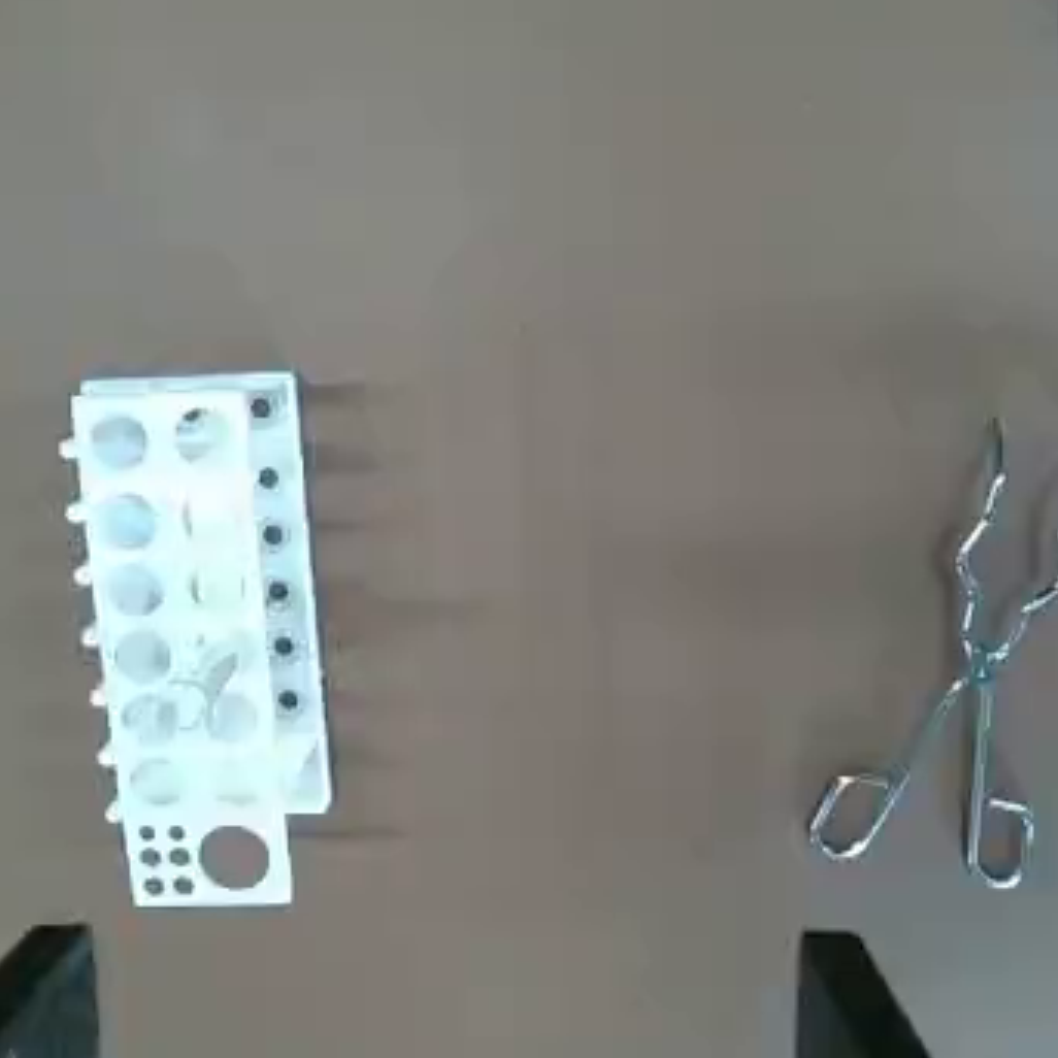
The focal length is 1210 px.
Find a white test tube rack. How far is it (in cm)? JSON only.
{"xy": [202, 635], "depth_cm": 49.4}
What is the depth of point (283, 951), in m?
0.634
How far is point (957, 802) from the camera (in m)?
0.600
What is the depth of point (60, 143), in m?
0.540
